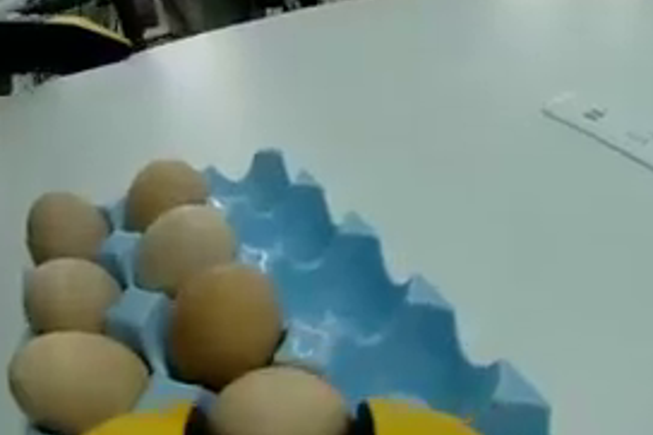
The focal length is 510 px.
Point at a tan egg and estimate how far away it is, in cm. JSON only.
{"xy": [190, 239], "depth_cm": 18.2}
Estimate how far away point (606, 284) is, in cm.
18.5
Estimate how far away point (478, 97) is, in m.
0.366
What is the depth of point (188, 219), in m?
0.189
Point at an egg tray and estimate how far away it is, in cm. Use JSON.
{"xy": [378, 335], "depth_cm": 16.2}
